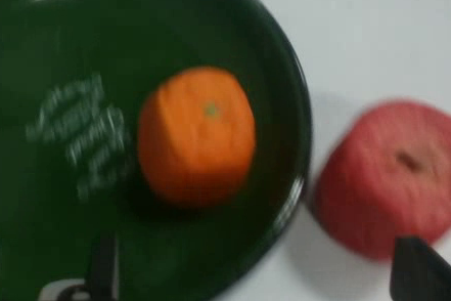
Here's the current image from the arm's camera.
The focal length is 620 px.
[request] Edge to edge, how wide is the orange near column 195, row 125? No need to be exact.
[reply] Around 57 millimetres.
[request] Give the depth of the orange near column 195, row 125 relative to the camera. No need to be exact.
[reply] Around 288 millimetres.
